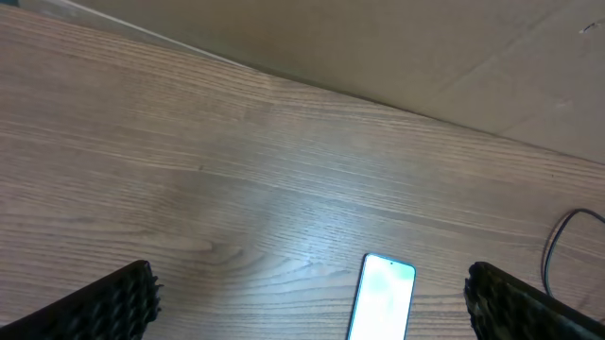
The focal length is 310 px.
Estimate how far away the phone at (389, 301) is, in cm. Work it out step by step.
Real size ≈ 7.6 cm
Edge pixels: (356, 295), (410, 306)
Size in the image = √((410 − 356)² + (306 − 295)²) = 55 px
Depth = focal length × real size / size in the image = 310 × 7.6 / 55 = 42.8 cm
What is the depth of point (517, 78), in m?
0.36
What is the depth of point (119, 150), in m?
0.40
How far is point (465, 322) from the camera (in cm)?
42.8
